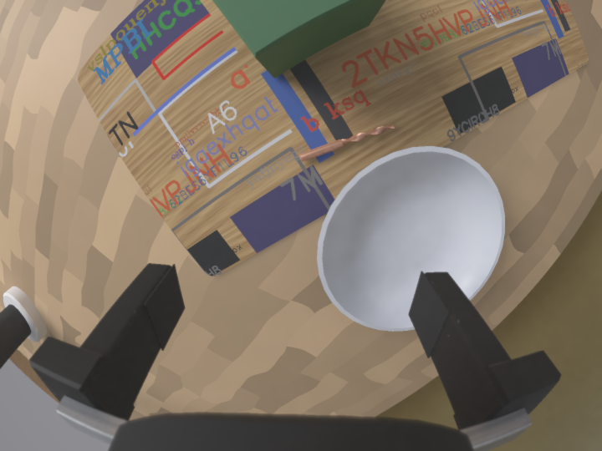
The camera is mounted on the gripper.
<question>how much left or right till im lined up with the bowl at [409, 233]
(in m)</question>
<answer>0.075 right</answer>
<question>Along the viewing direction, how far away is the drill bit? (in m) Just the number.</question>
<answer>0.156</answer>
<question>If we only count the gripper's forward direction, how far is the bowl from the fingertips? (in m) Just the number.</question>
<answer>0.081</answer>
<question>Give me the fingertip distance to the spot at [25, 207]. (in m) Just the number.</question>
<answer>0.308</answer>
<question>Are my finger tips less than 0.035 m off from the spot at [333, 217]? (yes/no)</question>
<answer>no</answer>
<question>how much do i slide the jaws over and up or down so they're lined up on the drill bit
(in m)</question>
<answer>0.025 right, 0.045 up</answer>
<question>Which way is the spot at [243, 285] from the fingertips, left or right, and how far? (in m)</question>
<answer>0.043 left</answer>
